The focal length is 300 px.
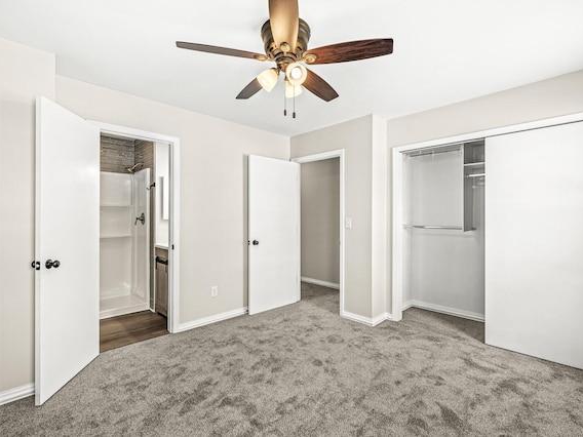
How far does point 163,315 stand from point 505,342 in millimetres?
3869

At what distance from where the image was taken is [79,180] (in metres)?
2.45

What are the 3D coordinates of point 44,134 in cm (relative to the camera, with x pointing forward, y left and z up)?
(204, 168, 57)

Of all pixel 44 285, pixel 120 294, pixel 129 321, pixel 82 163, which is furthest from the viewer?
pixel 120 294

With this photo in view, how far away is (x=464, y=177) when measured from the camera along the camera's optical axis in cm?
376

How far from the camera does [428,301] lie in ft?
13.8

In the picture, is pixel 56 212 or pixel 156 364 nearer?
pixel 56 212

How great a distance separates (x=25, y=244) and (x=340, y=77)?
110 inches

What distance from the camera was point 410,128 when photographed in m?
3.54

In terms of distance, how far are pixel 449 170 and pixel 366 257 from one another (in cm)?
165

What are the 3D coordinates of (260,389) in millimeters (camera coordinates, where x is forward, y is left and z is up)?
(2219, 232, -1268)

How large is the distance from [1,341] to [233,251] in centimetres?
223

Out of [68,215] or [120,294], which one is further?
[120,294]

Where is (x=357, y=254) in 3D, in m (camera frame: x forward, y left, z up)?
(3.70, -0.82, -0.45)

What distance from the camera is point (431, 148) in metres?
3.43

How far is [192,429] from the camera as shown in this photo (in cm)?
181

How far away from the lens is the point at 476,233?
12.5ft

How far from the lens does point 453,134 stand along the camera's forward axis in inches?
126

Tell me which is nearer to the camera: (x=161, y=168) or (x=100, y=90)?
(x=100, y=90)

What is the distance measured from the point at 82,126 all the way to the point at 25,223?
2.90 feet

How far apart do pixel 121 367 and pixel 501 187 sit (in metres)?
3.85

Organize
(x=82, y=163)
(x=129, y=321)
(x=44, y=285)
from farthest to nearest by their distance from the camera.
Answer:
(x=129, y=321) → (x=82, y=163) → (x=44, y=285)

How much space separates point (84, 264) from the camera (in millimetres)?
2532
